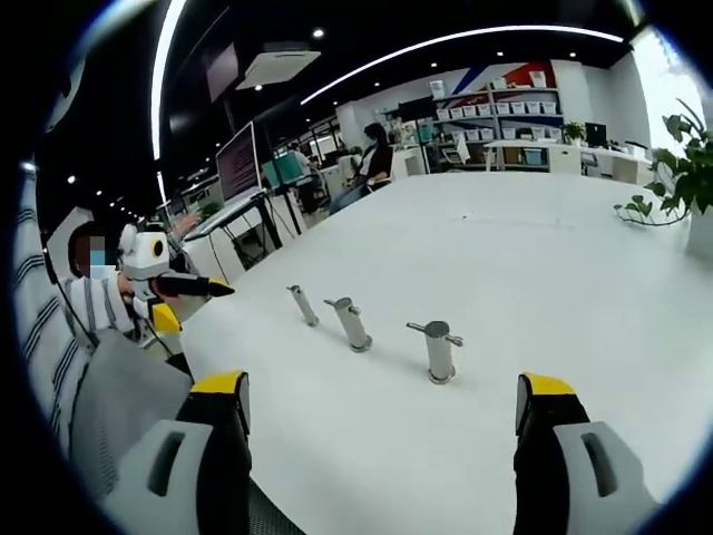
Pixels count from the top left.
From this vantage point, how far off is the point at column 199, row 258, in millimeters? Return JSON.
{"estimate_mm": 1694}

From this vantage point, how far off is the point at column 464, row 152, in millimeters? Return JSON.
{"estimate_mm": 3979}

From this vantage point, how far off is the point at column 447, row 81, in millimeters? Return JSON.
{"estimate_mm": 3901}

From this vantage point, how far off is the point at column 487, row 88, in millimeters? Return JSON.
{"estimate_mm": 3369}

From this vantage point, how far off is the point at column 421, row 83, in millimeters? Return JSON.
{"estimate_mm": 4181}

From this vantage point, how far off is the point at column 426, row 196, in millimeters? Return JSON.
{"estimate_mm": 726}

